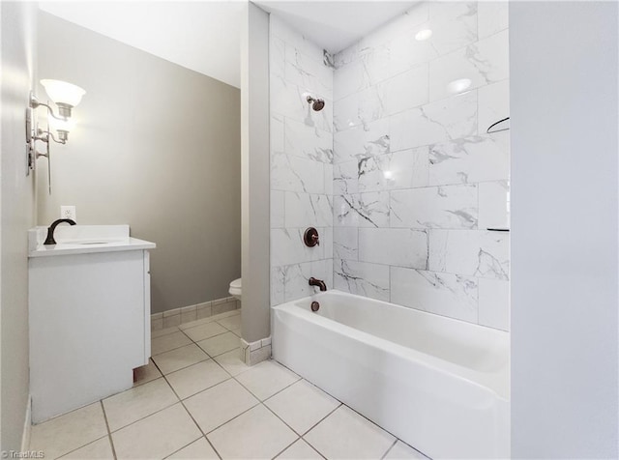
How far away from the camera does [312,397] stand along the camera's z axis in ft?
4.88

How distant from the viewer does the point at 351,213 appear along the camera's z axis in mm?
2201

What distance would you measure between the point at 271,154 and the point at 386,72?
1075 mm

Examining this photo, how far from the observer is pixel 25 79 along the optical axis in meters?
1.20

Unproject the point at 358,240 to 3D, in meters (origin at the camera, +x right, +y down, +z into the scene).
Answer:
(0.41, 0.09, 2.15)

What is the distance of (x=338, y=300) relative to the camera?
7.11 ft

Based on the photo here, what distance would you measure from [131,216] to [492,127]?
8.96ft

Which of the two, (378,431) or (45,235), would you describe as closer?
(378,431)

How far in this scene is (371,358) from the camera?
4.28 feet

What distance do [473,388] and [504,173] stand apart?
1129 millimetres

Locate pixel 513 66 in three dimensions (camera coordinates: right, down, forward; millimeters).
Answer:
(341, -274, 428)

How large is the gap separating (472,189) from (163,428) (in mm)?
2105

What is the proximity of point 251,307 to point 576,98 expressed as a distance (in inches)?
71.1

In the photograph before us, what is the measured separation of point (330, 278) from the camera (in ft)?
7.63

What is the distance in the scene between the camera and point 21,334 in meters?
1.04

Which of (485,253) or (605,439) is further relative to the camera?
(485,253)

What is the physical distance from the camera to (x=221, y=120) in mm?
2771

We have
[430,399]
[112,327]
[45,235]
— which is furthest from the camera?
[45,235]

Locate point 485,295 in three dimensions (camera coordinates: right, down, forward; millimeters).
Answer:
(1034, 385, 1507)

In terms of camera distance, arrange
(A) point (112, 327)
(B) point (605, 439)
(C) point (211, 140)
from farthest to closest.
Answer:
(C) point (211, 140)
(A) point (112, 327)
(B) point (605, 439)

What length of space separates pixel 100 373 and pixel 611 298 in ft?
6.79

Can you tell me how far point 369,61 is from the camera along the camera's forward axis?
204cm
